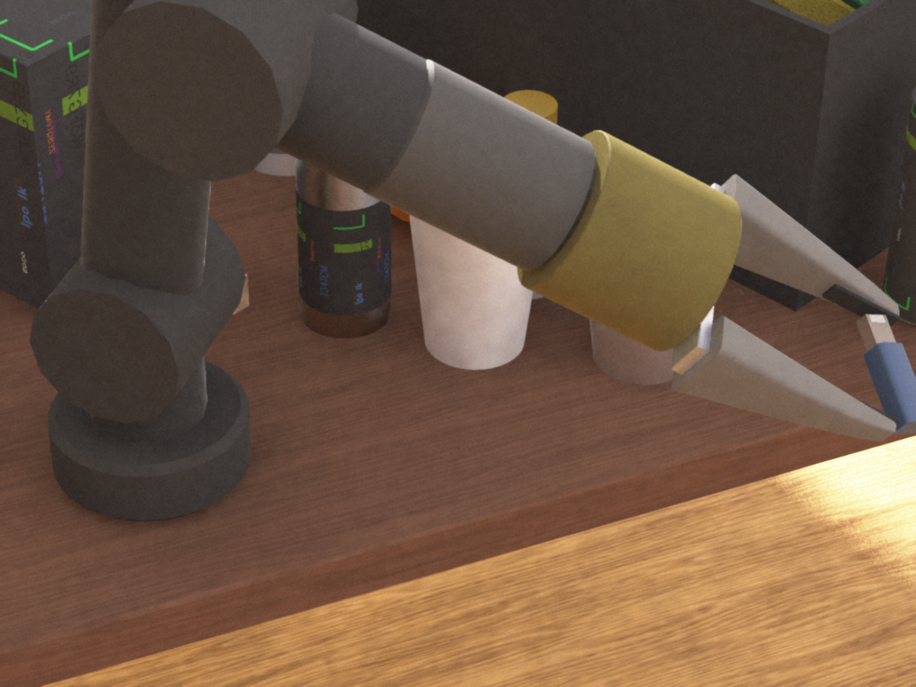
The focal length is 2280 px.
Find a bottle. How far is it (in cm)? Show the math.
Position in the image: (342, 256)
Endpoints: (297, 248), (390, 247)
Size in pixels = sqrt((390 - 297)**2 + (248 - 247)**2) = 93 px
Actual size ~ 4.9 cm
Depth = focal length * actual size / size in pixels = 2280 * 4.9 / 93 = 120.1 cm
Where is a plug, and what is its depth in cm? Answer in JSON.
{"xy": [889, 372], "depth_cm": 95.5}
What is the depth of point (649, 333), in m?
0.911
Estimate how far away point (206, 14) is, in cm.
81.1
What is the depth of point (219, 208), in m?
1.315
